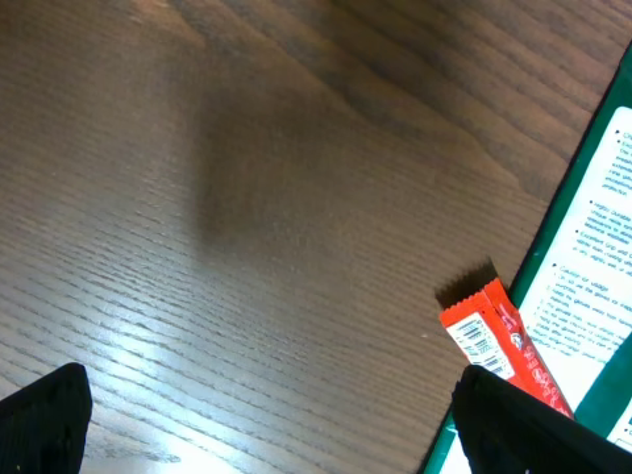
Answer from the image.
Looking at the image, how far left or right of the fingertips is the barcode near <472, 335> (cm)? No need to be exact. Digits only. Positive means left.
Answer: -9
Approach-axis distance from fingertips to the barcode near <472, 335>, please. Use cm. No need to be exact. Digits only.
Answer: 8
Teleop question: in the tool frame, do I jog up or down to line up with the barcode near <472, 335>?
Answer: down
